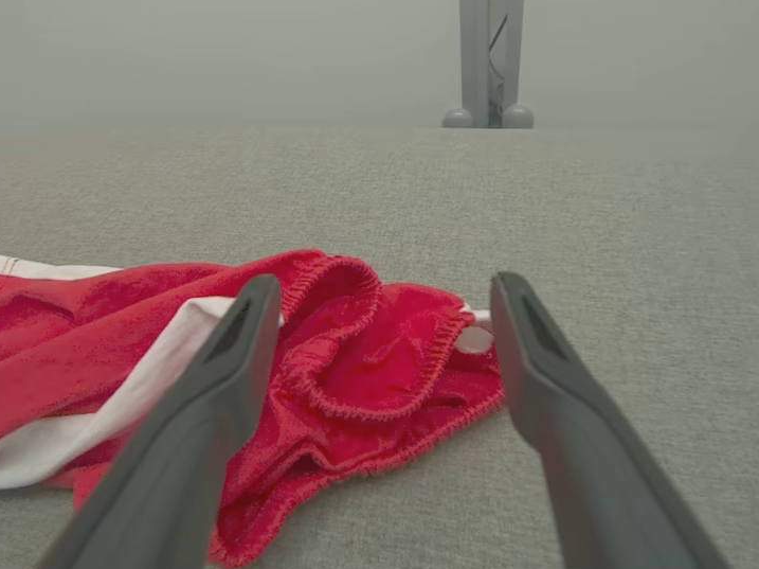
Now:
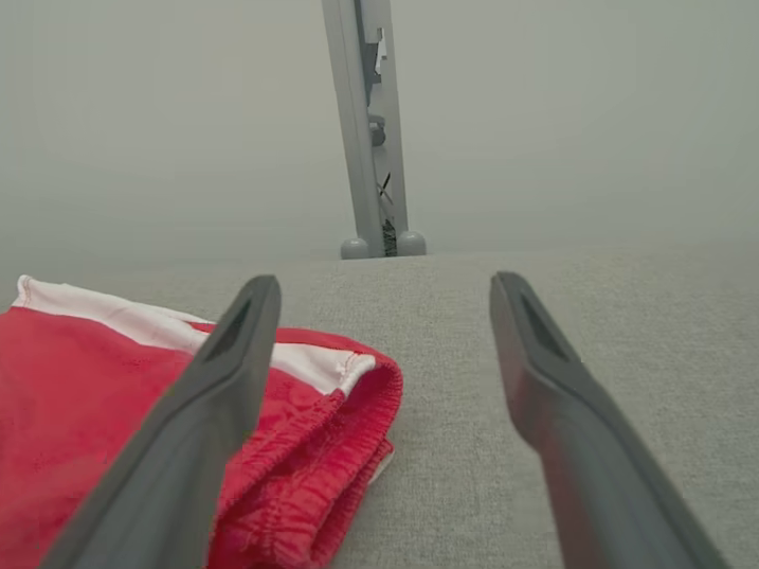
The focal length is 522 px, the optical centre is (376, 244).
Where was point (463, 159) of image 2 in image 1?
[590, 25]
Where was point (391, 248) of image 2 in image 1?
[495, 120]
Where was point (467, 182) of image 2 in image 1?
[590, 53]
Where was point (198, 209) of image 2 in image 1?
[302, 68]
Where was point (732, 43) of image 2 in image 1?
out of view
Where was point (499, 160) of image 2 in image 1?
[631, 28]
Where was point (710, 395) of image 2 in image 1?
out of view
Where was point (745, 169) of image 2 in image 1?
out of view
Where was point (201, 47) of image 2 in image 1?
out of view
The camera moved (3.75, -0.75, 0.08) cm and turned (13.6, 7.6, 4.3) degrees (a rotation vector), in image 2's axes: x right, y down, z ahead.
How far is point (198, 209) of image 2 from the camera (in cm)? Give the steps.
In image 1: (302, 68)
Lens distortion: small
Without the rotation = (302, 68) rotated by (-13.6, -7.6, -4.3) degrees = (226, 203)
Parallax in x = 226 − 198 = 28 px
Pixels from centre = 226 − 376 = -150 px
Depth = (focal length × move right − pixels from centre × move ahead) / parallax = (522 × 3.75 − (-150) × 0.08) / 28 = (1957.5 − (-12)) / 28 = 1969.5 / 28 = 70.3 cm
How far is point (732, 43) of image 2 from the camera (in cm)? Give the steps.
In image 1: out of view, so can't triangulate
Depth ≈ 57.0 cm
